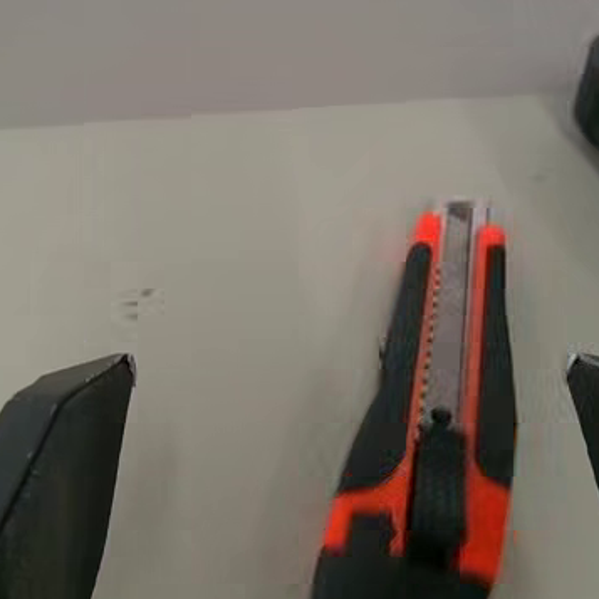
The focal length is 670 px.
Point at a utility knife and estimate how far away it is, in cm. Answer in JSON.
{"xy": [425, 445], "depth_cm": 15.2}
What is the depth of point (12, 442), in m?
0.070
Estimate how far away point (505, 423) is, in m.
0.160
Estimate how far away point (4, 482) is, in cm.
6.5
